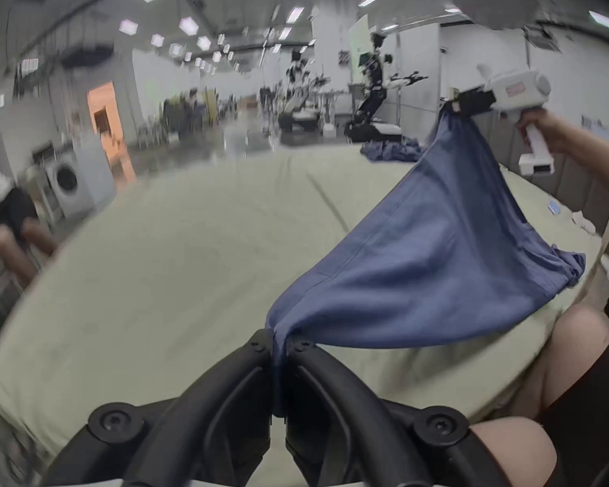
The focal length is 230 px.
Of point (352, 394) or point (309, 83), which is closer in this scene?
point (352, 394)

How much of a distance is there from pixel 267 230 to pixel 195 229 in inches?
7.38

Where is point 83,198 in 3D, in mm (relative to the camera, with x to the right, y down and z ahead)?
(-2448, -478, 1685)

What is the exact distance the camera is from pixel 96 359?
0.23 m

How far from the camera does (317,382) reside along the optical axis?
0.245 feet

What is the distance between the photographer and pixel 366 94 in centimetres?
241.8

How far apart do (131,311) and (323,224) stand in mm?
426

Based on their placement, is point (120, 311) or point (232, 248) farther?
point (232, 248)

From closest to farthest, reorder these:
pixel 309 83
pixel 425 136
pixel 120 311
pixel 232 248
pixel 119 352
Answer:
pixel 119 352
pixel 120 311
pixel 232 248
pixel 425 136
pixel 309 83

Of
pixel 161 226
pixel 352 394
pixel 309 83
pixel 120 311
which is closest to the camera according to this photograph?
pixel 352 394

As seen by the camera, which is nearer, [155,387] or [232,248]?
[155,387]

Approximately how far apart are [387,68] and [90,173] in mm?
3606

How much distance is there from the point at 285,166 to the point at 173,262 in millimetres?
588

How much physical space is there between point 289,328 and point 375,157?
0.92 m

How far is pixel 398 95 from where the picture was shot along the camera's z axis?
9.931 ft

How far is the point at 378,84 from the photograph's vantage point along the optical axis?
7.520ft

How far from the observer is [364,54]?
2.11 meters

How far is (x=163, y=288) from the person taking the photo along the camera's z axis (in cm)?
36.0

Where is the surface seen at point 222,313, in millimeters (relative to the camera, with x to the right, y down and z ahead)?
(-121, 107, 319)

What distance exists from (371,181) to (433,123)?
272.3cm

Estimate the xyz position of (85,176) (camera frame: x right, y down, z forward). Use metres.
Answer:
(-2.325, -0.707, 1.593)

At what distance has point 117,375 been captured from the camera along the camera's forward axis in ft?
0.70

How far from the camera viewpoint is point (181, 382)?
0.23m
